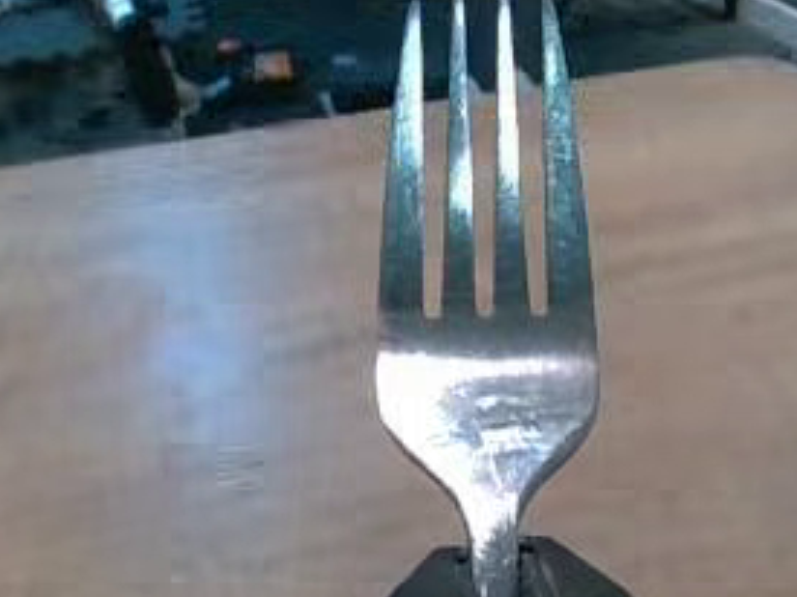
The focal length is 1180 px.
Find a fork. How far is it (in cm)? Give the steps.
Location: (488, 392)
Endpoints: (381, 408), (595, 408)
Size in the image = 595 - 381 = 214 px
Real size ≈ 2.3 cm
Depth = focal length * real size / size in the image = 1180 * 2.3 / 214 = 12.7 cm
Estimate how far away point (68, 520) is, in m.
0.31
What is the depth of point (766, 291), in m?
0.39
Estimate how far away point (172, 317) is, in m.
0.41
